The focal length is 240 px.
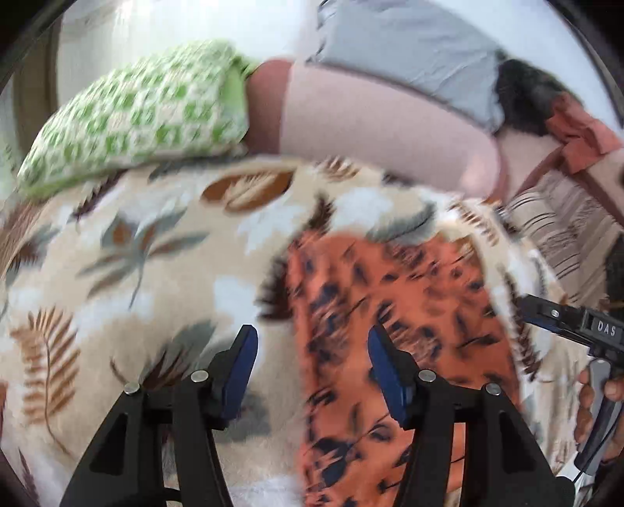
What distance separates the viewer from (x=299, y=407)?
0.567 ft

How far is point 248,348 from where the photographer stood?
103 mm

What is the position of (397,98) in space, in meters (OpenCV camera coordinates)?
(0.206, -0.402, 0.435)

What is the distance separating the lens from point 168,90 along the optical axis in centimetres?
25.2

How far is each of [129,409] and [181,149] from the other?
386 millimetres

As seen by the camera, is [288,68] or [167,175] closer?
[167,175]

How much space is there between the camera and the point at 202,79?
27.2 centimetres

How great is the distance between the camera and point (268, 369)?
0.624 feet

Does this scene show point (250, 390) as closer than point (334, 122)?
Yes

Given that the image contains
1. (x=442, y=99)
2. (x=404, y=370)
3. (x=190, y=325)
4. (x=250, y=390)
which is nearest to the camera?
(x=404, y=370)

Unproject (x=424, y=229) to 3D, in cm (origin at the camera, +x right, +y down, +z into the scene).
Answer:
(19.5, -6.6, 37.4)

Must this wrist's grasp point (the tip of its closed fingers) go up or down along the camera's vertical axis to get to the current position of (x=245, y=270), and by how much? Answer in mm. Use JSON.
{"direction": "up", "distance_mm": 32}

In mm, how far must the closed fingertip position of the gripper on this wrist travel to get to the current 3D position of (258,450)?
115

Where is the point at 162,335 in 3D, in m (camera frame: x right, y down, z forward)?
(-0.138, 0.063, 0.186)

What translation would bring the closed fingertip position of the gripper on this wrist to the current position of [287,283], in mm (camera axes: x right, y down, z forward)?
(-25, -18, 123)

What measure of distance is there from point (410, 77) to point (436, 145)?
0.666 feet

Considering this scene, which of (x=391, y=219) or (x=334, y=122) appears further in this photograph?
(x=334, y=122)

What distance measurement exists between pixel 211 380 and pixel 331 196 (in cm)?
34.7

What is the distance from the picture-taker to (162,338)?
184 millimetres

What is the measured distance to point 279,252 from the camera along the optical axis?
280mm

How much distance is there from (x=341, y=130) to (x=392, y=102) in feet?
0.50

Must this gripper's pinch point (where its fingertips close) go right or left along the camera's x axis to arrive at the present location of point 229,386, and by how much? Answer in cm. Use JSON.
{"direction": "left", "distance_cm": 2.8}

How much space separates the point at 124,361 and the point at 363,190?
0.43 m

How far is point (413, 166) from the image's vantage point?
495 millimetres

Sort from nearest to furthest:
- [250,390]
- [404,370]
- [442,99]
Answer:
[404,370]
[250,390]
[442,99]

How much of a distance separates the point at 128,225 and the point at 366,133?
477mm

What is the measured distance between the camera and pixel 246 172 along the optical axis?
37.4 cm
